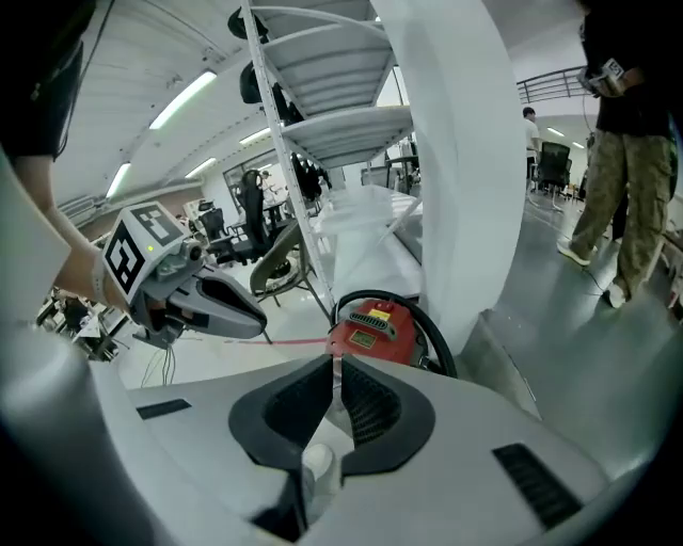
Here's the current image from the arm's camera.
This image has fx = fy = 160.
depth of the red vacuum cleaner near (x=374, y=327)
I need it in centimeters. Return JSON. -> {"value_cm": 37.9}
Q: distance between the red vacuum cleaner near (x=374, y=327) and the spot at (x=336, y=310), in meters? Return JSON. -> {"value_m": 0.386}
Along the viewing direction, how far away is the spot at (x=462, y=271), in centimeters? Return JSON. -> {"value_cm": 40.1}
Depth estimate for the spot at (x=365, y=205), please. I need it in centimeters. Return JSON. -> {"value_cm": 91.6}
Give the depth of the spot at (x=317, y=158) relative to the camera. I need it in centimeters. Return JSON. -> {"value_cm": 114.2}
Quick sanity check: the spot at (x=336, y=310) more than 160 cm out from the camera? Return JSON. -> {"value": false}
